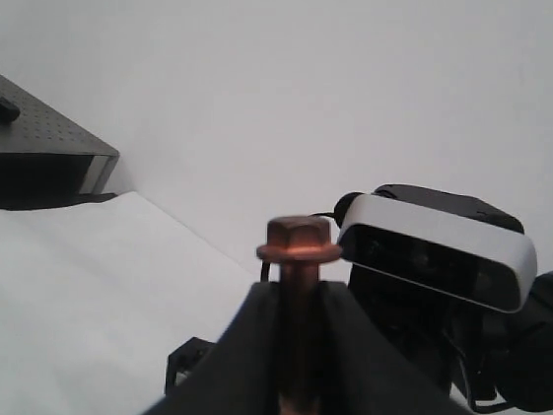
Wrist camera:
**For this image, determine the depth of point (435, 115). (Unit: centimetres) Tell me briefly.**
From where the picture was taken, point (435, 115) is about 69.7 cm away.

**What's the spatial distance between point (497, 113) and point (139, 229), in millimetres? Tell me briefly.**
Between point (497, 113) and point (139, 229), the distance is 546 mm.

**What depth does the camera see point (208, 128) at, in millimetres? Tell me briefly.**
The camera is separated from point (208, 128) by 799 mm.

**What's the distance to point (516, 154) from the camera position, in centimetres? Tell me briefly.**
Point (516, 154) lies at roughly 67.4 cm from the camera.

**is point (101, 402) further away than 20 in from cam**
no

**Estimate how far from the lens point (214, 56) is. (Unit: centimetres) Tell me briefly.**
Along the camera's viewing axis, point (214, 56) is 77.8 cm out.

